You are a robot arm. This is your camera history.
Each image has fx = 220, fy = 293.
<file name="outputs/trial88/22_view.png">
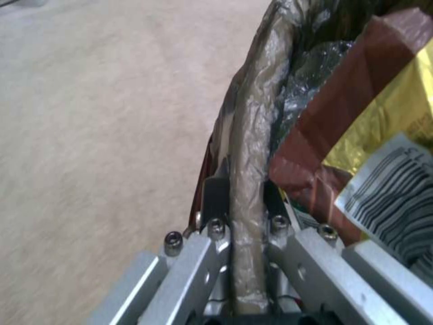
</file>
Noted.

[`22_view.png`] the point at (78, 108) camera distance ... 21.9 in
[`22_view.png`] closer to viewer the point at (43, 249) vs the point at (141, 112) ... the point at (43, 249)
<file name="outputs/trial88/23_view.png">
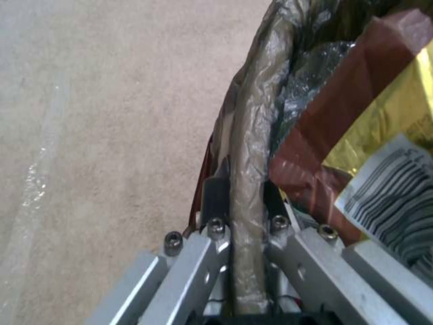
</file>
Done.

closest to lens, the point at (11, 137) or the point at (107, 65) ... the point at (11, 137)
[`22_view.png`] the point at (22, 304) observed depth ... 14.1 in
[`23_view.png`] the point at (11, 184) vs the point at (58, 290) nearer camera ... the point at (58, 290)
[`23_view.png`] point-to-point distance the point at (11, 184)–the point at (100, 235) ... 8.4 in
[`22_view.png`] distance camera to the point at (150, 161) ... 19.5 in
